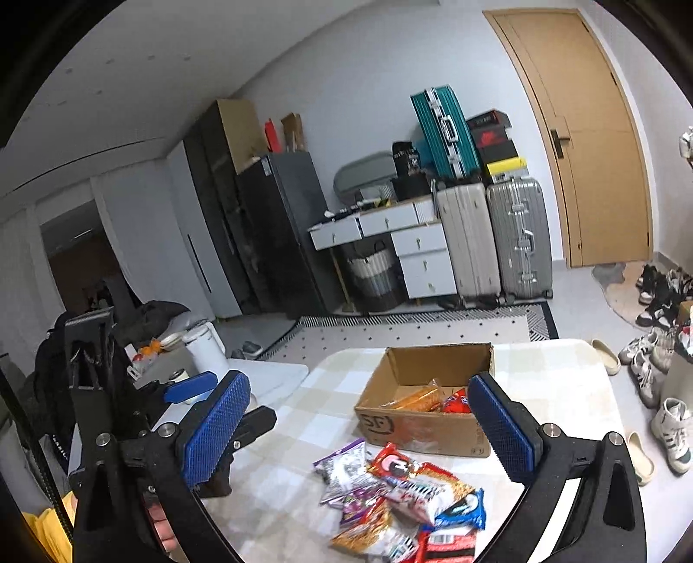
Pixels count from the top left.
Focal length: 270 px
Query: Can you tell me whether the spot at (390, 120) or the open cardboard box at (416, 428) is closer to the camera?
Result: open cardboard box at (416, 428)
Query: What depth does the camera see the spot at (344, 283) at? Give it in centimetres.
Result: 237.1
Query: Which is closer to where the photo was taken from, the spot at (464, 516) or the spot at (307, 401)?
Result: spot at (464, 516)
